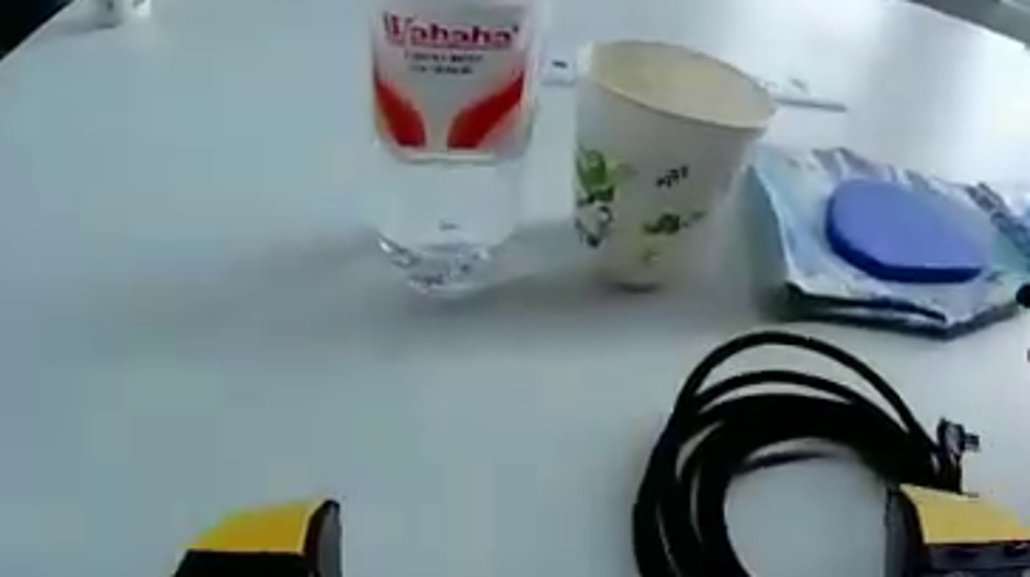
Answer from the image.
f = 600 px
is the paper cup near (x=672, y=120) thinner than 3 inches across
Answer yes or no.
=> yes
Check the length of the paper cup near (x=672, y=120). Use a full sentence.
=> The physical length of the paper cup near (x=672, y=120) comes to roughly 3.5 inches.
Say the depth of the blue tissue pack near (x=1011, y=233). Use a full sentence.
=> The blue tissue pack near (x=1011, y=233) has a depth from the camera of 12.2 inches.
